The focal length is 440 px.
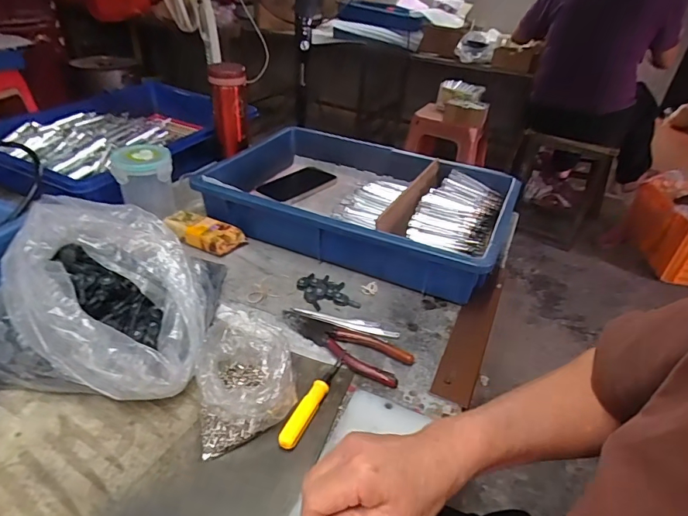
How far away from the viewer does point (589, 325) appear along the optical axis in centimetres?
136.5

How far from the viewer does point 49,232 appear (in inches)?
17.96

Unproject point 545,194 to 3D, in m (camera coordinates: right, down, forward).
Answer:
(0.857, -0.269, 1.875)

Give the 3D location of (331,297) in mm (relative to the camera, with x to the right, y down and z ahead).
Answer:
(-16, 49, 536)

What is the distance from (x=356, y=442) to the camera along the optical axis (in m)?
0.298

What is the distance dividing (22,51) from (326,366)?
185.6 centimetres

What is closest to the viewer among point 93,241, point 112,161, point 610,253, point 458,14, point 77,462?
point 77,462

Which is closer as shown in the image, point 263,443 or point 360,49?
point 263,443

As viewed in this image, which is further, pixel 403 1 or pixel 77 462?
pixel 403 1

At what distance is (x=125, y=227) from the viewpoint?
1.405 ft

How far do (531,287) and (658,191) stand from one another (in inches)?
24.49

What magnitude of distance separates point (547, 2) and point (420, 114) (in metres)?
0.525

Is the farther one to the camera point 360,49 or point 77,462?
point 360,49

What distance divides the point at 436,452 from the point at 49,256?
39.8 cm

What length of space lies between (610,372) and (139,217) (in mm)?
438

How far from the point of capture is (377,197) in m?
0.677

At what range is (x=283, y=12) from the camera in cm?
174.1

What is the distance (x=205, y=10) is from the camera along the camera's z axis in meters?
1.729

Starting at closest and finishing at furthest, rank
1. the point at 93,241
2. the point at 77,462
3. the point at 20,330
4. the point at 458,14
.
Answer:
1. the point at 77,462
2. the point at 20,330
3. the point at 93,241
4. the point at 458,14

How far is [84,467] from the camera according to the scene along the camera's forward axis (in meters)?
0.350

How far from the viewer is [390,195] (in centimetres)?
68.8

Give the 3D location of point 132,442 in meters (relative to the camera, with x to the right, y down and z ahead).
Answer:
(-0.179, 0.156, 0.372)

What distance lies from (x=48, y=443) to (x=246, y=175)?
0.486 m
